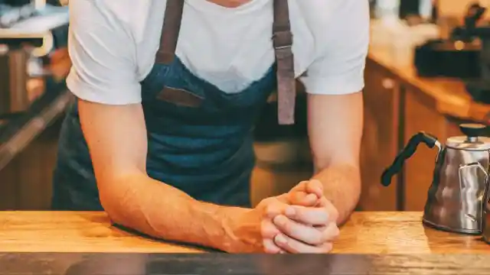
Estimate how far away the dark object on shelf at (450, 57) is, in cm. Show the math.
Edges: (414, 57), (479, 59)
True size ≈ 21.1 cm
Size in pixels = √((479 - 414)² + (59 - 57)²) = 65 px
Focal length ≈ 800 px
Distance = focal length · true size / size in pixels = 800 · 21.1 / 65 = 259.7 cm
